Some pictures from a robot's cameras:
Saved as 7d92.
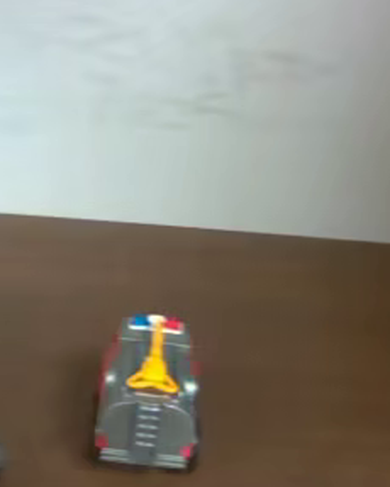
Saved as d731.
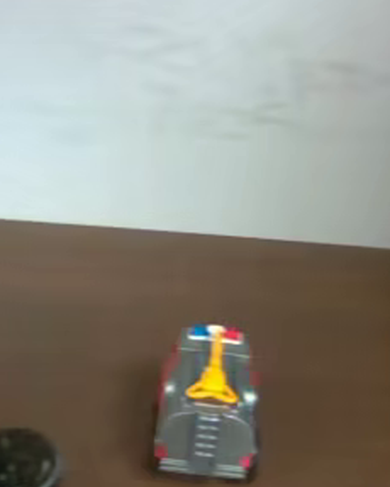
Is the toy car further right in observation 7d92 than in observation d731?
no
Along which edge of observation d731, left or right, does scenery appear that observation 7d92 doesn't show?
left
